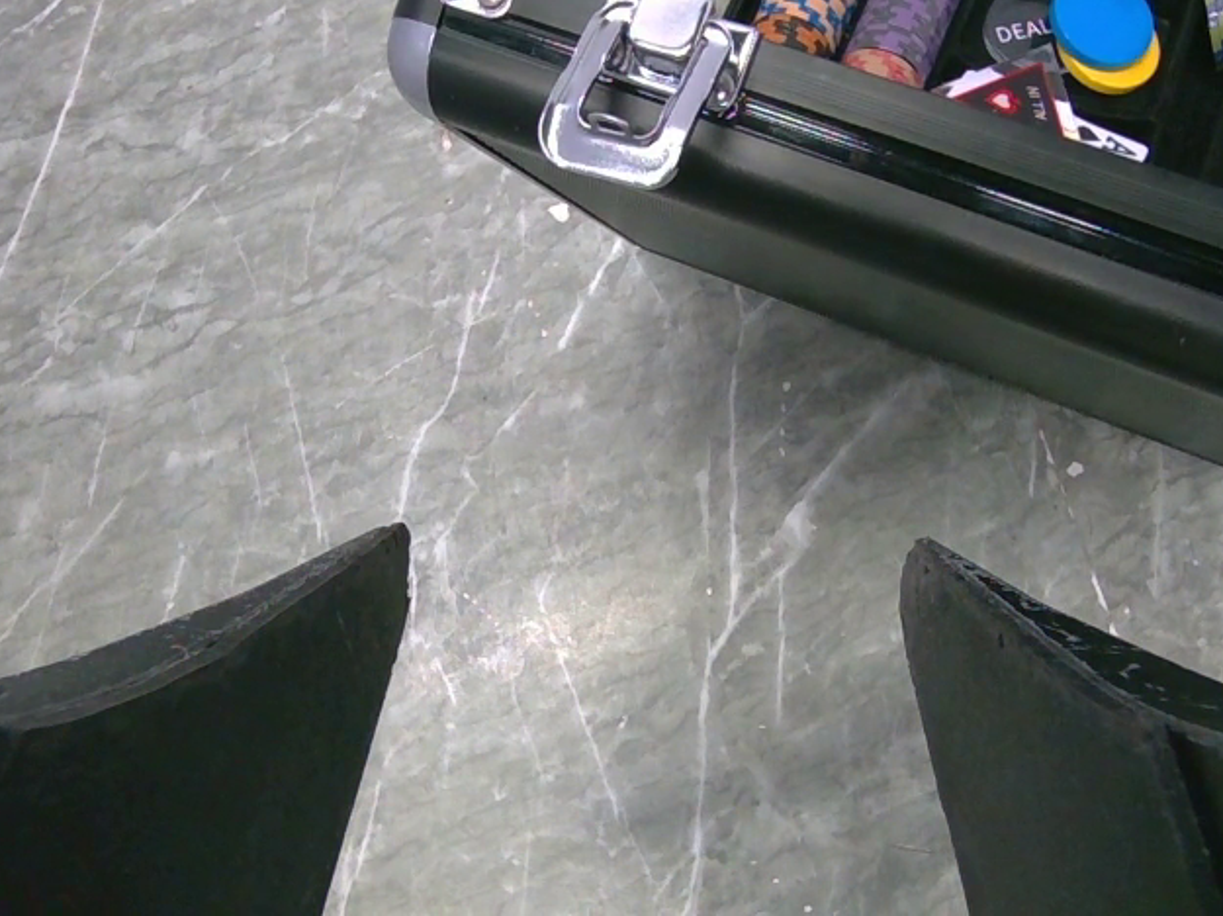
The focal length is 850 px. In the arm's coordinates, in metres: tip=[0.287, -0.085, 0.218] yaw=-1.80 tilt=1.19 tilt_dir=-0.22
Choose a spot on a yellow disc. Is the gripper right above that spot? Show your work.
Yellow disc: at (1112, 83)
Where the gripper would land: (681, 644)
Offset right in the picture ≈ 0.197 m
Offset up in the picture ≈ 0.252 m
Picture right, in the arm's axes = (cos(yaw), sin(yaw)) = (cos(-1.80), sin(-1.80)) = (-0.227, -0.974)
Picture up, in the arm's axes = (-sin(yaw), cos(yaw)) = (0.974, -0.227)
Move = offset right × picture right + offset up × picture up = 0.197 × (-0.227, -0.974) + 0.252 × (0.974, -0.227) = (0.201, -0.249) m
Target = tip + move = (0.287, -0.085) + (0.201, -0.249) = (0.488, -0.334) m
Distance to move = √(0.201² + (-0.249)²) = 0.320 m
Lined up (within 0.02 m)? 0.320 ≥ 0.02, so no
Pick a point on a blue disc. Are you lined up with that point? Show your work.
Blue disc: at (1094, 34)
Where the gripper would land: (681, 644)
Offset right in the picture ≈ 0.188 m
Offset up in the picture ≈ 0.272 m
Picture right, in the arm's axes = (cos(yaw), sin(yaw)) = (cos(-1.80), sin(-1.80)) = (-0.227, -0.974)
Picture up, in the arm's axes = (-sin(yaw), cos(yaw)) = (0.974, -0.227)
Move = offset right × picture right + offset up × picture up = 0.188 × (-0.227, -0.974) + 0.272 × (0.974, -0.227) = (0.222, -0.245) m
Target = tip + move = (0.287, -0.085) + (0.222, -0.245) = (0.509, -0.330) m
Distance to move = √(0.222² + (-0.245)²) = 0.331 m
Lined up (within 0.02 m)? 0.331 ≥ 0.02, so no
